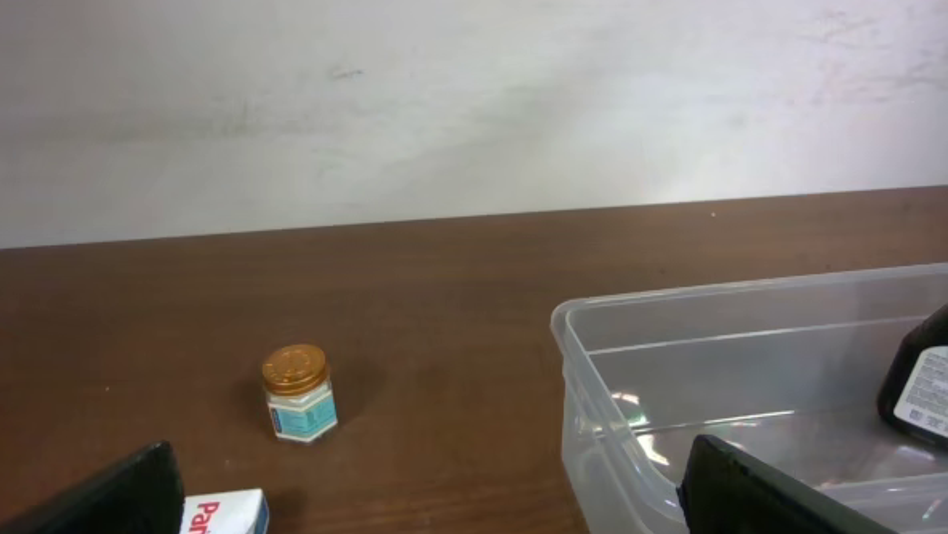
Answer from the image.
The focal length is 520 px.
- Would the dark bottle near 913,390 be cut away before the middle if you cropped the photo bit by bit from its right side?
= yes
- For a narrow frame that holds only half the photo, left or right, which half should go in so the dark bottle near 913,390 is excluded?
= left
